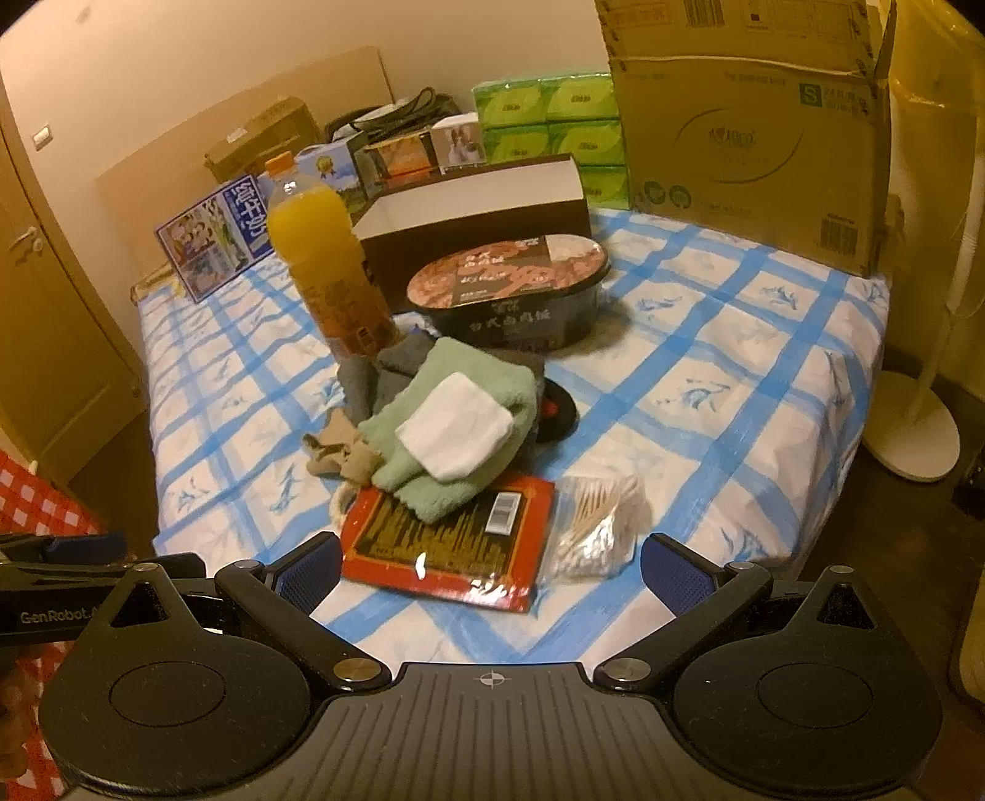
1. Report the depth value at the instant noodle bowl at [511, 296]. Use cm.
about 41.5 centimeters
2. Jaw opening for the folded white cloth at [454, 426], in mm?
about 74 millimeters
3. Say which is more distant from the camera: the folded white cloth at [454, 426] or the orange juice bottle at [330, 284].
the orange juice bottle
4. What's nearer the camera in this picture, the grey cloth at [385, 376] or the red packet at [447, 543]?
the red packet
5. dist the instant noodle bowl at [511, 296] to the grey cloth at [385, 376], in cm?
about 16.0 centimeters
